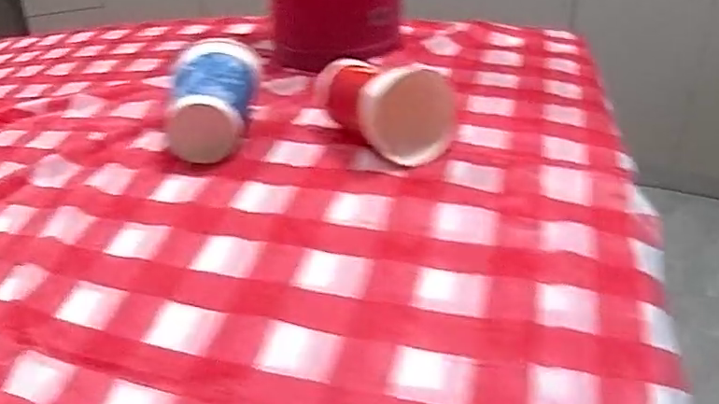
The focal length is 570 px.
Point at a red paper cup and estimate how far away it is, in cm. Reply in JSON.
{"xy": [403, 108], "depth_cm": 36.0}
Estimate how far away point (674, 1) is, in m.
1.434
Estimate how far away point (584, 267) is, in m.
0.308
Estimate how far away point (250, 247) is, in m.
0.321
